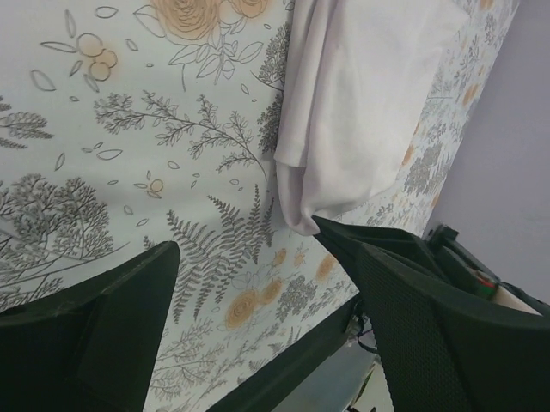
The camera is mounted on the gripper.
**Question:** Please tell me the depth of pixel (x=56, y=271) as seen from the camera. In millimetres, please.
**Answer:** I'd say 156 mm.

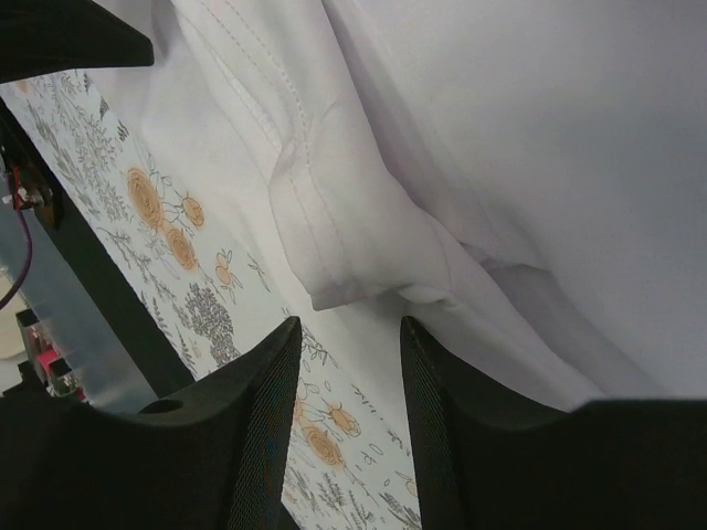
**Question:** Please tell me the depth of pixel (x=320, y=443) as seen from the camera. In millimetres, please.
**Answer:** I'd say 252 mm.

